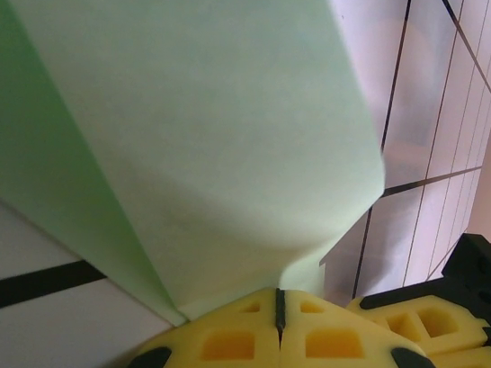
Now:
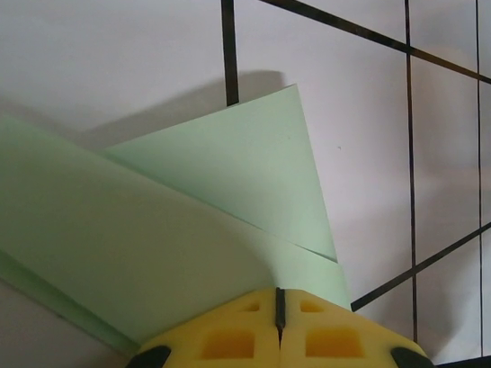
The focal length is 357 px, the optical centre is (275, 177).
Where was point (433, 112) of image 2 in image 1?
[421, 37]
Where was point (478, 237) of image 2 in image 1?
[422, 187]
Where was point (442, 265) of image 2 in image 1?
[394, 202]
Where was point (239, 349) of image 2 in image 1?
on the gripper
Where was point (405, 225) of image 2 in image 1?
[376, 144]
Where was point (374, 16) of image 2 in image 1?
out of view
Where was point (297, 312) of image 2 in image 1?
on the gripper
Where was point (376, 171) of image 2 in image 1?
[367, 69]
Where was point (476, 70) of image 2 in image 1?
[457, 19]
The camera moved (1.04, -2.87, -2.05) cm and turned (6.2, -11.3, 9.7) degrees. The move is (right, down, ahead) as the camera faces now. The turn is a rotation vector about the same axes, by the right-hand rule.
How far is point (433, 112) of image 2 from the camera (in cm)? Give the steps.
In image 1: (421, 37)
Lens distortion: small
Without the rotation = (421, 37) rotated by (-6.2, 11.3, -9.7) degrees = (478, 39)
Shift in y = 39 - 112 = -73 px
Pixels from centre = 39 - 177 = -138 px
Depth = (focal length * move down - pixels from centre * move ahead) / shift = (357 * (-2.87) - (-138) * (-2.05)) / (-73) = (-1024.59 - 282.9) / (-73) = -1307.49 / (-73) = 17.9 cm
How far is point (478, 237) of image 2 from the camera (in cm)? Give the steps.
In image 1: (422, 187)
Lens distortion: small
Without the rotation = (422, 187) rotated by (-6.2, 11.3, -9.7) degrees = (517, 195)
Shift in y = 195 - 237 = -42 px
Pixels from centre = 195 - 177 = 18 px
Depth = (focal length * move down - pixels from centre * move ahead) / shift = (357 * (-2.87) - 18 * (-2.05)) / (-42) = (-1024.59 - (-36.9)) / (-42) = -987.69 / (-42) = 23.5 cm
